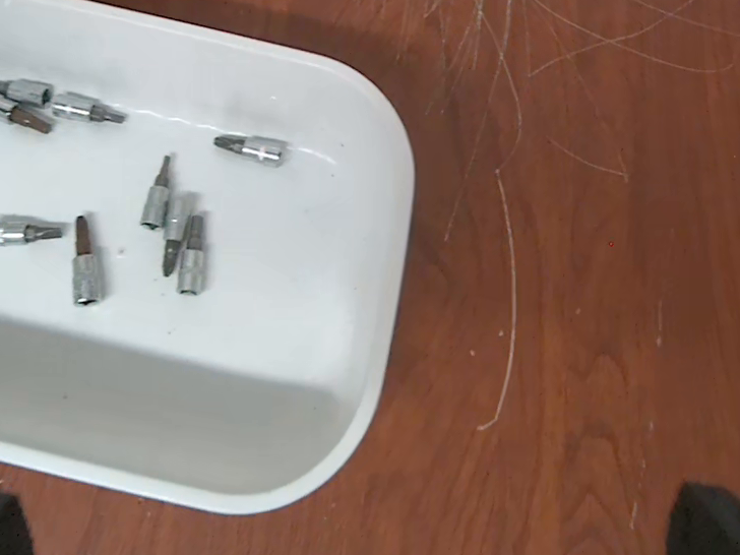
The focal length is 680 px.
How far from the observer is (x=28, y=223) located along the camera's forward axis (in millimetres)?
315

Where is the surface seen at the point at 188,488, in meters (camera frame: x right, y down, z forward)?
(-0.062, 0.064, 0.245)

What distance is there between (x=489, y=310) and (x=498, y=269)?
19 mm

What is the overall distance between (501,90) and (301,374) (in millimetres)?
168

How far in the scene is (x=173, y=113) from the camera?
0.328 meters

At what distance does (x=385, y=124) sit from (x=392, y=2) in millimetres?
110

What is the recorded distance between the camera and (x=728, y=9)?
374 millimetres

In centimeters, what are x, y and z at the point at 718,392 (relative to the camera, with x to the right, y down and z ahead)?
(15.9, 4.6, 33.2)

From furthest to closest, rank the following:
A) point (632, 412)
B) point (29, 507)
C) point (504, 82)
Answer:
1. point (504, 82)
2. point (632, 412)
3. point (29, 507)

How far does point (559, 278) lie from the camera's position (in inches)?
13.21

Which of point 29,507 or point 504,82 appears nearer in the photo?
point 29,507

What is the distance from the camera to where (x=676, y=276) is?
341 mm

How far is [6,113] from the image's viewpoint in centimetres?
32.0

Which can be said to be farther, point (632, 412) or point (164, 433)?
point (632, 412)

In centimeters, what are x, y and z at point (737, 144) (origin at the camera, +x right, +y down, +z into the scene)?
(19.2, -6.7, 35.8)

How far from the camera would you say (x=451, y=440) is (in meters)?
0.318

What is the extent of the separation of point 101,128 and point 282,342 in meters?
0.132

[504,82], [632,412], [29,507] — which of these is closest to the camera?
[29,507]

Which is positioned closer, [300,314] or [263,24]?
[300,314]

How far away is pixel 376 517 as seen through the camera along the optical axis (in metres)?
0.310

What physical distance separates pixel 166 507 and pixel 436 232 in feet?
0.534

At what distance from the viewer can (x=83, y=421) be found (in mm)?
298
